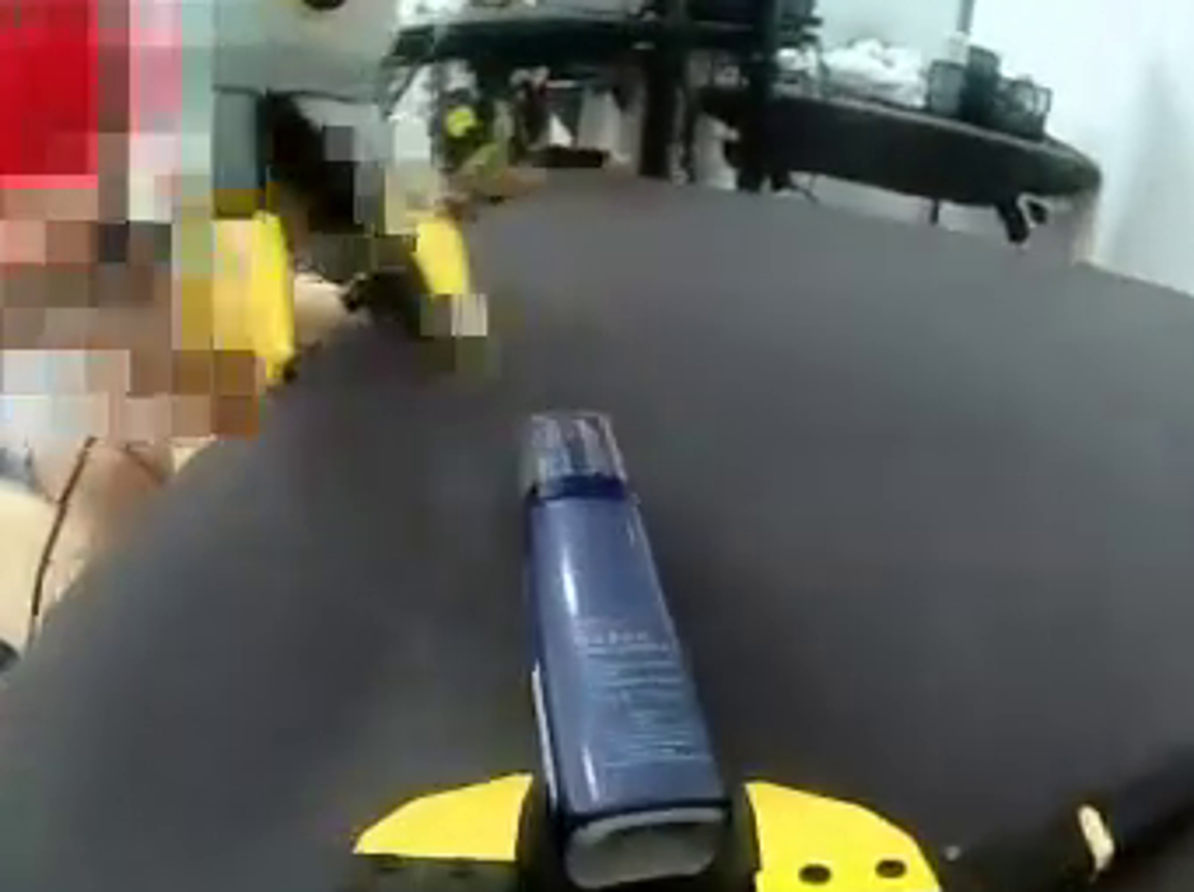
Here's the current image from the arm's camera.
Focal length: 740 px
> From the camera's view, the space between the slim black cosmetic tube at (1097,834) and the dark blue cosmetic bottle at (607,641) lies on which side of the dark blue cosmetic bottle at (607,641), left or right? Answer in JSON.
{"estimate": "right"}
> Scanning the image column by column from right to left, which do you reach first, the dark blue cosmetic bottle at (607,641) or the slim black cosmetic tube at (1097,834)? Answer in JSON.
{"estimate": "the slim black cosmetic tube"}
